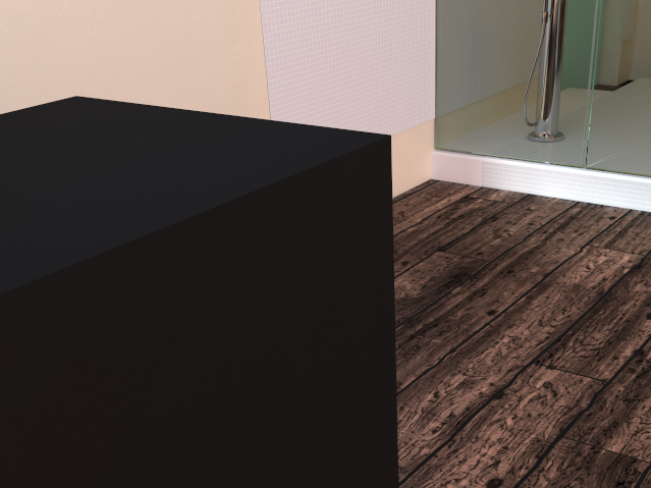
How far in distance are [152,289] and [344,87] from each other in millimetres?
2284

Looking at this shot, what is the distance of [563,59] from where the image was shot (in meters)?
3.49

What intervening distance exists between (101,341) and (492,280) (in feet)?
6.48

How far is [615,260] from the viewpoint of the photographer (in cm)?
302

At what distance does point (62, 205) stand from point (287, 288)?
354 mm

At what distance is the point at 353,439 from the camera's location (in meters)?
1.67

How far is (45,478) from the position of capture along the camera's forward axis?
1079 mm

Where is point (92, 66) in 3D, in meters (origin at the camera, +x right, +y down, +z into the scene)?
(-0.61, -0.46, 2.42)

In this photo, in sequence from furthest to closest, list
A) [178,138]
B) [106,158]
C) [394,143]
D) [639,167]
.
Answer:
[394,143], [639,167], [178,138], [106,158]

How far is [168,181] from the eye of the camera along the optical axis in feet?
4.42

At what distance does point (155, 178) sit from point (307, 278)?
0.28m

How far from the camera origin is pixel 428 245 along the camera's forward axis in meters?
3.24

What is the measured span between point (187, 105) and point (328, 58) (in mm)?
698

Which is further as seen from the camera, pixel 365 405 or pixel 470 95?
pixel 470 95

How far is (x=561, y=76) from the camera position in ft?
11.5

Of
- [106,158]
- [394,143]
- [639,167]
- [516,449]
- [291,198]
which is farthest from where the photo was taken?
[394,143]

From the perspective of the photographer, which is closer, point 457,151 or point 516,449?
point 516,449

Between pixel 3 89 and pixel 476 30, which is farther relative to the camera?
pixel 476 30

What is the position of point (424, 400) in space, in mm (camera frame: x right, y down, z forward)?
(246, 391, 2223)

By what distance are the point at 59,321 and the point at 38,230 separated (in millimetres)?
170

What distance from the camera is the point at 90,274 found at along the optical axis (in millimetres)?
1069

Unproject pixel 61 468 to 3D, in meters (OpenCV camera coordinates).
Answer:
(-0.33, 0.28, 1.10)

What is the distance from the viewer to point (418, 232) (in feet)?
11.0
